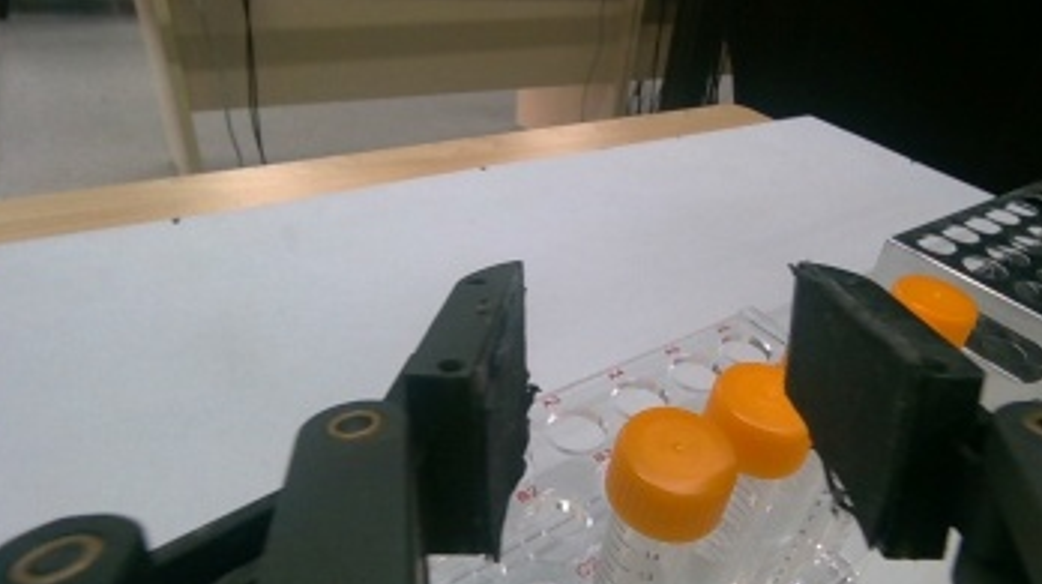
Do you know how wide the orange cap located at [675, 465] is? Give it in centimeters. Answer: 2.0 cm
